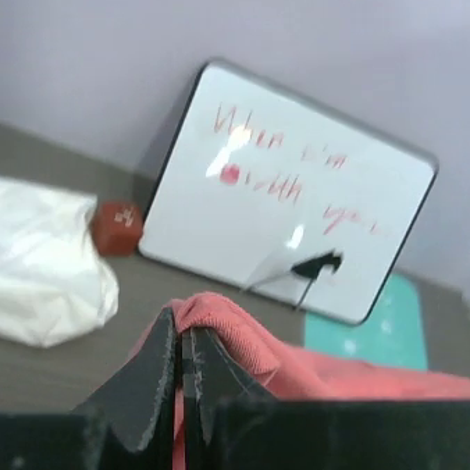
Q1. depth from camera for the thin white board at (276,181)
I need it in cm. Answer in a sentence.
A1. The thin white board at (276,181) is at a depth of 81.4 cm.

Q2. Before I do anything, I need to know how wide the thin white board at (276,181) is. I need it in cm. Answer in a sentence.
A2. The thin white board at (276,181) is approximately 28.9 cm in width.

